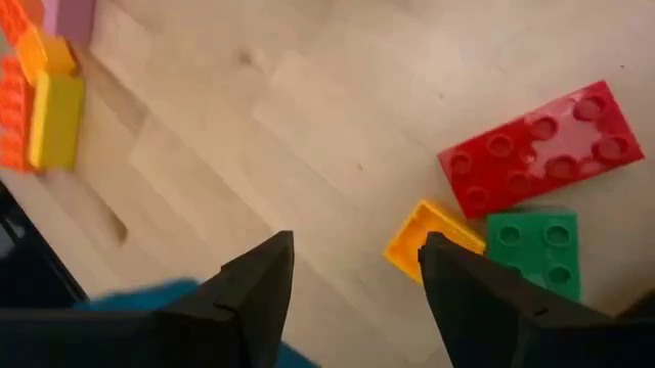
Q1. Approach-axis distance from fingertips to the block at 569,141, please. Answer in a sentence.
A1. I'd say 26 mm.

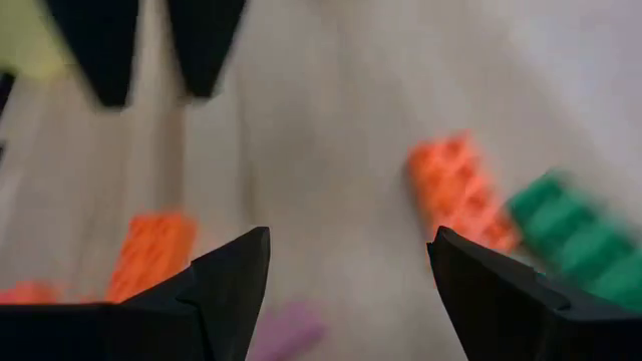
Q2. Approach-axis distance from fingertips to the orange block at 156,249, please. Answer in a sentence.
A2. I'd say 56 mm.

